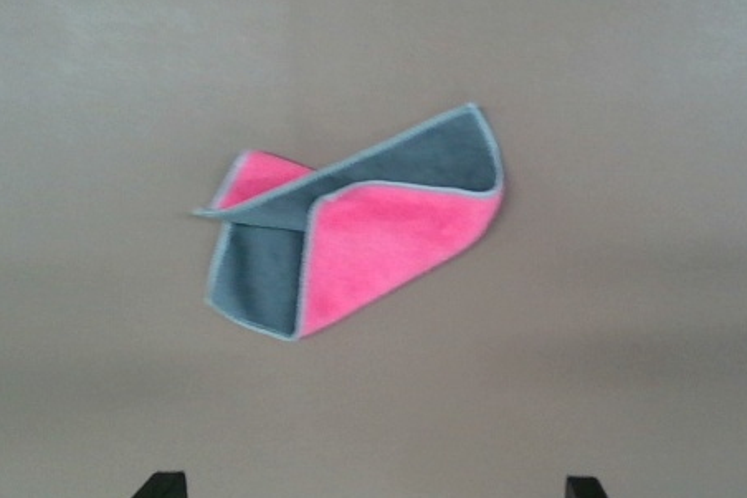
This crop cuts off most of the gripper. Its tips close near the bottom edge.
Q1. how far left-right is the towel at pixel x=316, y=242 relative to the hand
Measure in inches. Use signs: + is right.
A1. -2.9

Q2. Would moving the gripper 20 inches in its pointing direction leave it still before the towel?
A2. no

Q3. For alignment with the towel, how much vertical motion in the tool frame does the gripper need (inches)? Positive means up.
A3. 1.2

